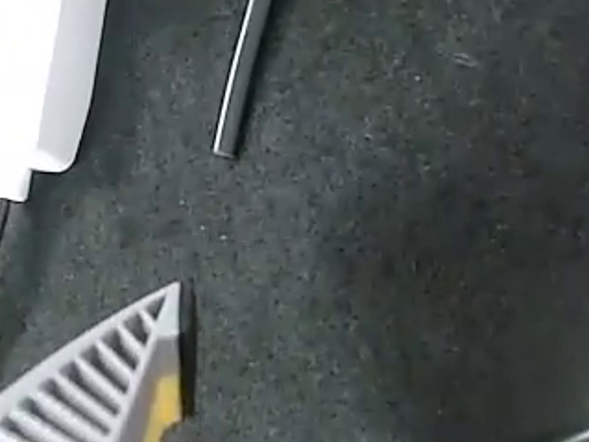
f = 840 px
How far into the scene is the spot at pixel x=257, y=113, counting from the camera? Give it in cm. Answer: Around 17.5 cm.
Let me know the depth of the spot at pixel x=85, y=122. Give it in cm. Answer: Around 19.0 cm.
Give the depth of the spot at pixel x=80, y=85 relative to the camera. Give it in cm. Answer: Around 18.6 cm.
Tell me the distance from the camera to the spot at pixel x=122, y=61. Give it in cm. Answer: Around 18.6 cm.
Please give distance of the spot at pixel x=122, y=61 from the spot at pixel x=257, y=113. Give it in cm. Answer: Around 3.6 cm.
How far from the camera would you say the spot at pixel x=469, y=24 is? Give it in cm. Answer: Around 16.2 cm.
